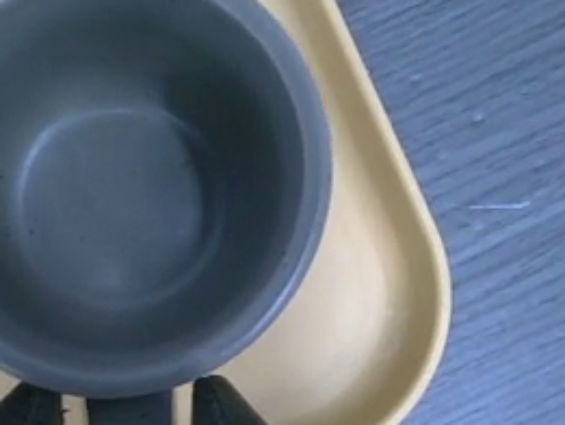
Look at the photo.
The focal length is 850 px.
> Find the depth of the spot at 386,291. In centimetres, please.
18.2 centimetres
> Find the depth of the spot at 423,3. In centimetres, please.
19.4 centimetres
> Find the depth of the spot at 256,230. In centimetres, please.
14.0 centimetres
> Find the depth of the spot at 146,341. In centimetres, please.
12.9 centimetres
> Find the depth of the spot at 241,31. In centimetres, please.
13.2 centimetres
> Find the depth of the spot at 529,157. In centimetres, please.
19.3 centimetres
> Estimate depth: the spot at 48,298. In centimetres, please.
14.2 centimetres
